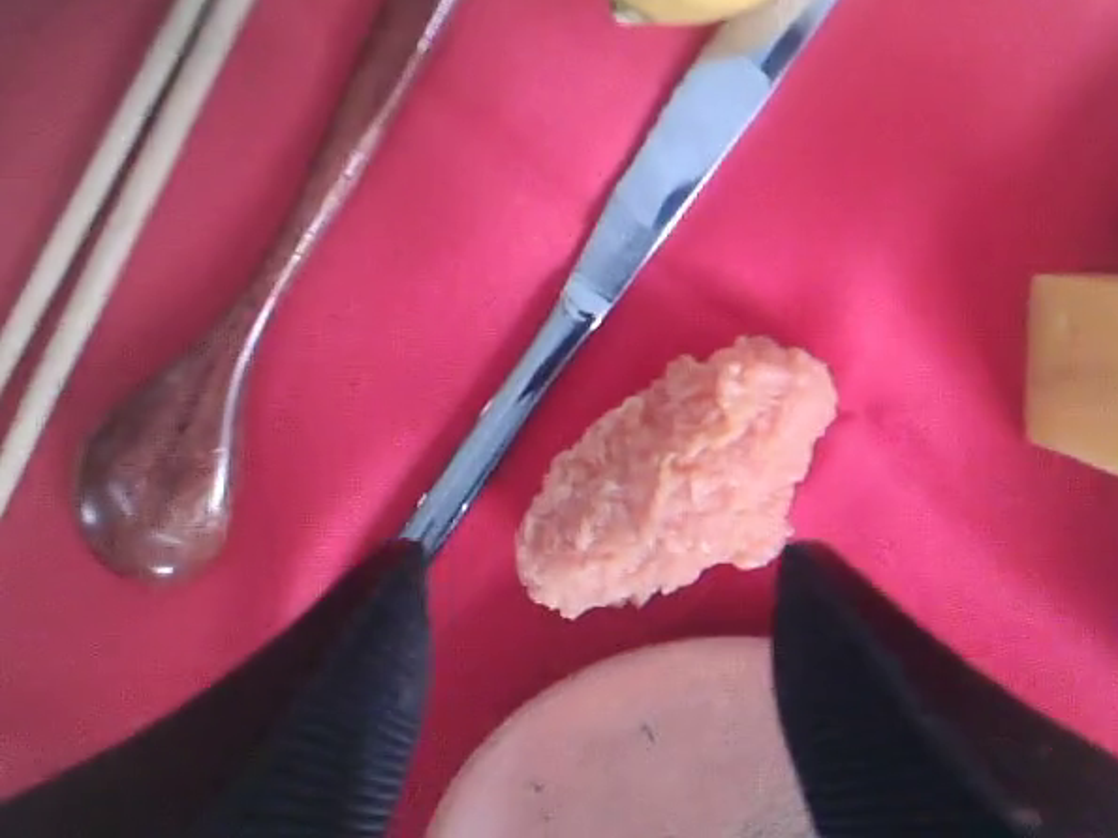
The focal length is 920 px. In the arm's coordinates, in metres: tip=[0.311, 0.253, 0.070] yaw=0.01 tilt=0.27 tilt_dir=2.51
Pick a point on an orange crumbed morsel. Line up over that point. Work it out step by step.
Orange crumbed morsel: pixel (673, 489)
Where the gripper would land: (666, 472)
Error right in the picture ~ 0.002 m
Error up in the picture ~ -0.003 m
Picture right, in the arm's axes = (cos(yaw), sin(yaw)) = (cos(0.01), sin(0.01)) = (1.000, 0.010)
Picture up, in the arm's axes = (-sin(yaw), cos(yaw)) = (-0.010, 1.000)
Move = error right * picture right + error up * picture up = 0.002 * (1.000, 0.010) + (-0.003) * (-0.010, 1.000) = (0.002, -0.003) m
Goal = tip + move = (0.311, 0.253) + (0.002, -0.003) = (0.313, 0.250) m
Distance to move = sqrt(0.002**2 + (-0.003)**2) = 0.004 m
Already lined up (within 0.02 m)? 0.004 < 0.02, so yes
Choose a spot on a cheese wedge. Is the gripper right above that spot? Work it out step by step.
Cheese wedge: pixel (1113, 341)
Where the gripper would land: (666, 472)
Error right in the picture ~ 0.074 m
Error up in the picture ~ 0.029 m
Picture right, in the arm's axes = (cos(yaw), sin(yaw)) = (cos(0.01), sin(0.01)) = (1.000, 0.010)
Picture up, in the arm's axes = (-sin(yaw), cos(yaw)) = (-0.010, 1.000)
Move = error right * picture right + error up * picture up = 0.074 * (1.000, 0.010) + 0.029 * (-0.010, 1.000) = (0.074, 0.030) m
Goal = tip + move = (0.311, 0.253) + (0.074, 0.030) = (0.385, 0.283) m
Distance to move = sqrt(0.074**2 + 0.030**2) = 0.080 m
Lined up (within 0.02 m)? 0.080 >= 0.02, so no
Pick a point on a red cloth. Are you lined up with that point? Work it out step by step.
Red cloth: pixel (966, 138)
Where the gripper would land: (666, 472)
Error right in the picture ~ 0.053 m
Error up in the picture ~ 0.063 m
Picture right, in the arm's axes = (cos(yaw), sin(yaw)) = (cos(0.01), sin(0.01)) = (1.000, 0.010)
Picture up, in the arm's axes = (-sin(yaw), cos(yaw)) = (-0.010, 1.000)
Move = error right * picture right + error up * picture up = 0.053 * (1.000, 0.010) + 0.063 * (-0.010, 1.000) = (0.052, 0.064) m
Goal = tip + move = (0.311, 0.253) + (0.052, 0.064) = (0.363, 0.317) m
Distance to move = sqrt(0.052**2 + 0.064**2) = 0.082 m
Lined up (within 0.02 m)? 0.082 >= 0.02, so no
